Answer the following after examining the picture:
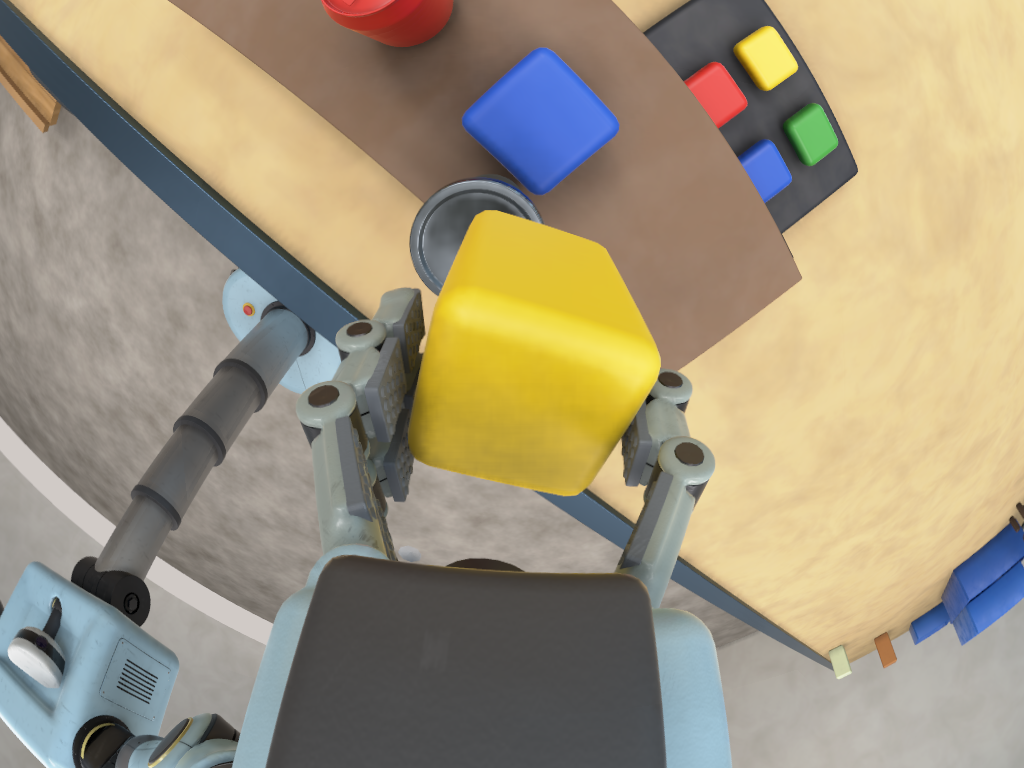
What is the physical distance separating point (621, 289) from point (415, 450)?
0.073 meters

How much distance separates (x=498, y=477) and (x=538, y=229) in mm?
86

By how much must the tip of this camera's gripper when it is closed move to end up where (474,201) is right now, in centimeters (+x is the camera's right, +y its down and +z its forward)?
(-2.1, -8.1, 5.0)

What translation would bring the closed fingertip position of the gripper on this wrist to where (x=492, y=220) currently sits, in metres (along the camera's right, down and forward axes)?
(-0.009, -0.045, -0.011)

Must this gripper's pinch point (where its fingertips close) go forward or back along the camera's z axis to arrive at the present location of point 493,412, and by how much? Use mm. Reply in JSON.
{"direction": "back", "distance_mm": 46}

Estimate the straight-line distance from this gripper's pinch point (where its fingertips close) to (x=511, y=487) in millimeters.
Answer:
1866

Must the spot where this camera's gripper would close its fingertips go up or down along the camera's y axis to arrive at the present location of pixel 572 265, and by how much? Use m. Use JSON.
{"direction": "up", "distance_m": 0.025}

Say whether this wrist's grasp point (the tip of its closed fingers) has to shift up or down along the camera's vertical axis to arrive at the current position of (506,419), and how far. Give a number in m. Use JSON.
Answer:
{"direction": "down", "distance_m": 0.018}

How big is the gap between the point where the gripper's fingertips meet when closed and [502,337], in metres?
0.058

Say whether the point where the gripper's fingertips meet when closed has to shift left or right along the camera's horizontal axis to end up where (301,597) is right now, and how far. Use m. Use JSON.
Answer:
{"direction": "left", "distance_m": 0.033}

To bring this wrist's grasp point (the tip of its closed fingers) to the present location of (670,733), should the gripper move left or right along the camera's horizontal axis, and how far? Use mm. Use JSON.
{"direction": "right", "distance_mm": 17}

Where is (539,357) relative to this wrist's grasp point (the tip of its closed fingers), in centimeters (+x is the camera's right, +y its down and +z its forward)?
(0.4, 0.4, -5.5)

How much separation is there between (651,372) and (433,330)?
0.050 meters

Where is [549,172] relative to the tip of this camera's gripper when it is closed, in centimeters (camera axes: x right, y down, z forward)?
(1.8, -10.5, 6.3)

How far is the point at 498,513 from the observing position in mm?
2071

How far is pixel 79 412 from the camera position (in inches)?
71.63

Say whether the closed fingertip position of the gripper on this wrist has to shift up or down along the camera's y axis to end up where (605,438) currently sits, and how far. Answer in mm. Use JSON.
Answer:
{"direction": "down", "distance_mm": 23}

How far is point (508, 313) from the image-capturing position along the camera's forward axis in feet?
0.287

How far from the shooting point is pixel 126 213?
1.119m

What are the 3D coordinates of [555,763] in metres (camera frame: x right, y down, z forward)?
(0.003, 0.027, 0.022)
